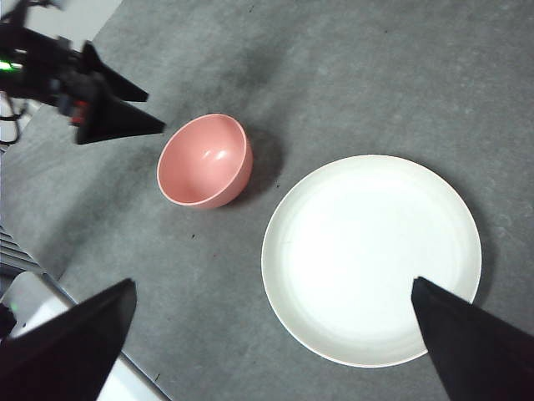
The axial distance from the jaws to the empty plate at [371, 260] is 8.5 inches.
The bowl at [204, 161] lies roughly 15.1 inches from the fingertips.
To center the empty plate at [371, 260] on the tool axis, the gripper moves 3.7 inches right and 4.5 inches down.
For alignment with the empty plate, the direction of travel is right.
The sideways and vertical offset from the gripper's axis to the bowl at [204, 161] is 3.5 inches left and 2.3 inches down.
